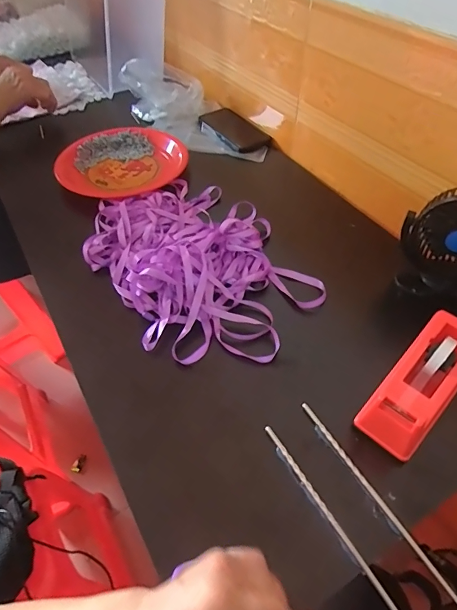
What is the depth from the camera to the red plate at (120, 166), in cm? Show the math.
Edge pixels: (54, 176), (187, 149)
Real size across the view ~ 24.7 cm
Apparent size = sqrt((187 - 54)**2 + (176 - 149)**2) = 136 px
Focal length ~ 410 px
Distance = focal length * real size / apparent size = 410 * 24.7 / 136 = 74.5 cm
